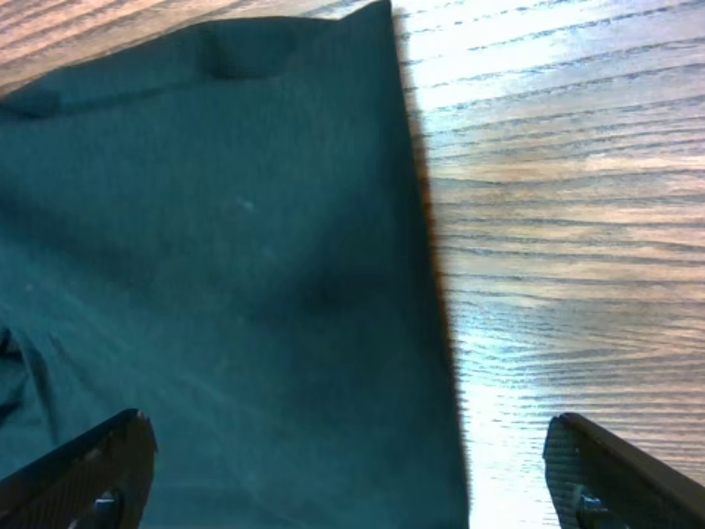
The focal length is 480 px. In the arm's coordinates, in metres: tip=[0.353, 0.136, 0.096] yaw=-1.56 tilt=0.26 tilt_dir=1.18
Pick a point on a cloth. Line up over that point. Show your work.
Cloth: pixel (154, 234)
Going straight down, the gripper lands at: (411, 270)
Error right in the image ≈ -0.114 m
Error up in the image ≈ 0.007 m
Image right, in the arm's axes = (cos(yaw), sin(yaw)) = (cos(-1.56), sin(-1.56)) = (0.011, -1.000)
Image up, in the arm's axes = (-sin(yaw), cos(yaw)) = (1.000, 0.011)
Move = error right × image right + error up × image up = -0.114 × (0.011, -1.000) + 0.007 × (1.000, 0.011) = (0.006, 0.114) m
Goal = tip + move = (0.353, 0.136) + (0.006, 0.114) = (0.359, 0.250) m
Length of the move = √(0.006² + 0.114²) = 0.114 m
Lined up before moving (within 0.02 m)? 0.114 ≥ 0.02, so no
